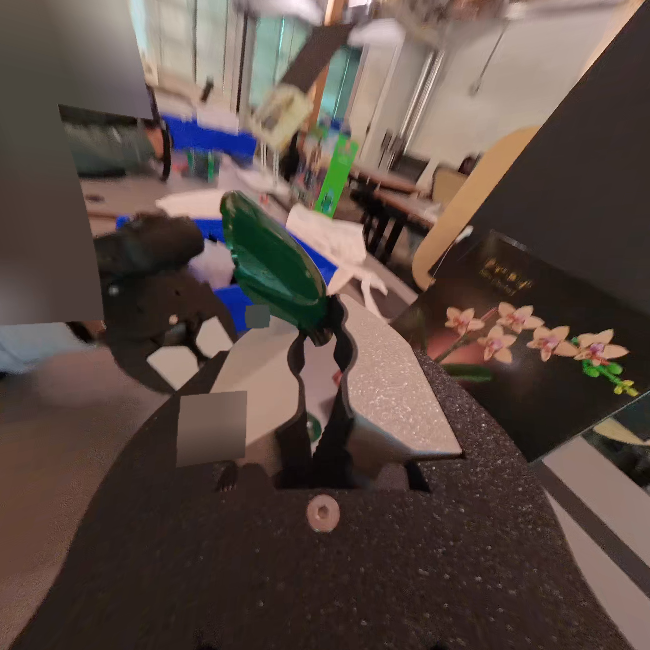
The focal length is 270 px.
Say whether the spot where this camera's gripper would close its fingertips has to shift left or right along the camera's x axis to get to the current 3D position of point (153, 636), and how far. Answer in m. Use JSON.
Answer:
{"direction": "left", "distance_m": 0.022}

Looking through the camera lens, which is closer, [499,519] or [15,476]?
[499,519]

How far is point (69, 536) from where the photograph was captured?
8.23 inches

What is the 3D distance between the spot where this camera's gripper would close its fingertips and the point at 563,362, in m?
0.220

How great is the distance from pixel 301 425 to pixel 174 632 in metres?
0.042

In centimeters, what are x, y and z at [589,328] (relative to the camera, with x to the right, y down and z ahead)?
(21.7, 0.3, 22.4)

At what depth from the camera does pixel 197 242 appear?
158mm

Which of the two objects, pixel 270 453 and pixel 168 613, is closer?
pixel 168 613

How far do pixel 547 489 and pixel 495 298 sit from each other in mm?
308

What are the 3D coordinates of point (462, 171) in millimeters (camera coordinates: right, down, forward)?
(1928, -2156, 3830)

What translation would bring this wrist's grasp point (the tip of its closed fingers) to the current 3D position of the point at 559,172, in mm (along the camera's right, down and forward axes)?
(268, -163, 166)

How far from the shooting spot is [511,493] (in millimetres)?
56

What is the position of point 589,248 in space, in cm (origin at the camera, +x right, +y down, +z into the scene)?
(27.3, -7.9, 28.1)

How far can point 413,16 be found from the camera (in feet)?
13.257

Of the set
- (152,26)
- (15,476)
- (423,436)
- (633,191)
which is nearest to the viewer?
(423,436)

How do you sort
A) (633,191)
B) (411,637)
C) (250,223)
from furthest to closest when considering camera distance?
(633,191)
(250,223)
(411,637)

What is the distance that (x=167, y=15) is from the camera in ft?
14.897

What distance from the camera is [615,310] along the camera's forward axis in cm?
21.8

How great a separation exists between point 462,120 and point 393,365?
242.76 inches

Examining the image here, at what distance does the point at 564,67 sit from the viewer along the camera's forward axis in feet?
11.521

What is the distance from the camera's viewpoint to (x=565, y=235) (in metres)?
0.296

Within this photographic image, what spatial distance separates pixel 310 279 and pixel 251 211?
1.23 inches

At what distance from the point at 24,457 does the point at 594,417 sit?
18.37 inches

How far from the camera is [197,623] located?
0.124ft

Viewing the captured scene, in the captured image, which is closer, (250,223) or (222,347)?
(250,223)

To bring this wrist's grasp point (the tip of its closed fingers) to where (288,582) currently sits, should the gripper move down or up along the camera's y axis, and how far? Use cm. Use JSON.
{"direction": "down", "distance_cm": 5.0}

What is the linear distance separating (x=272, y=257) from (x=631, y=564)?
0.553m
